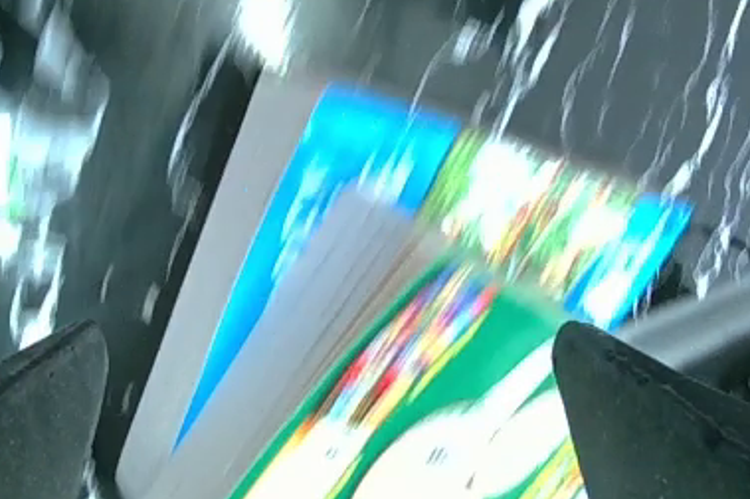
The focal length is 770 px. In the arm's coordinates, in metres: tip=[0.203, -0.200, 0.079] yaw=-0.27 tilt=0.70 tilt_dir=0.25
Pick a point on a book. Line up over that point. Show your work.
Book: pixel (375, 462)
Going straight down, the gripper lands at: (176, 189)
Error right in the picture ~ 0.030 m
Error up in the picture ~ -0.076 m
Picture right, in the arm's axes = (cos(yaw), sin(yaw)) = (cos(-0.27), sin(-0.27)) = (0.964, -0.267)
Picture up, in the arm's axes = (-sin(yaw), cos(yaw)) = (0.267, 0.964)
Move = error right * picture right + error up * picture up = 0.030 * (0.964, -0.267) + (-0.076) * (0.267, 0.964) = (0.009, -0.081) m
New position = tip + move = (0.203, -0.200) + (0.009, -0.081) = (0.212, -0.281) m
Length of the move = sqrt(0.009**2 + (-0.081)**2) = 0.081 m
Lined up to begin with (within 0.02 m)? 0.081 >= 0.02, so no
